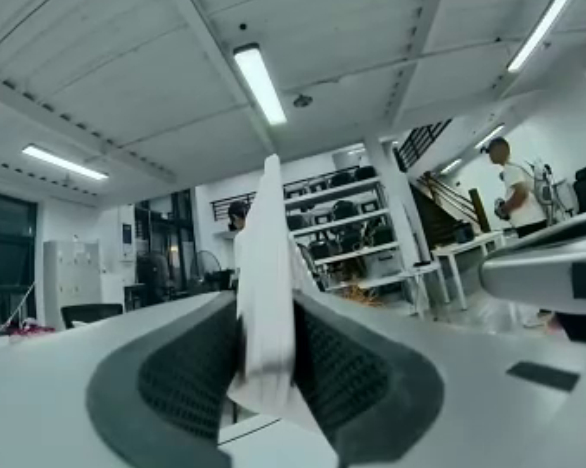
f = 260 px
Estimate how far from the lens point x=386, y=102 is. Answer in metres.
3.263 m

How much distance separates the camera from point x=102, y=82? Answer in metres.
1.643 m

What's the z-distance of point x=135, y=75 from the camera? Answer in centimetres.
169.9 cm

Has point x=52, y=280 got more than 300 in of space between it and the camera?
no

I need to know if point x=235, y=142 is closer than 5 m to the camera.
yes

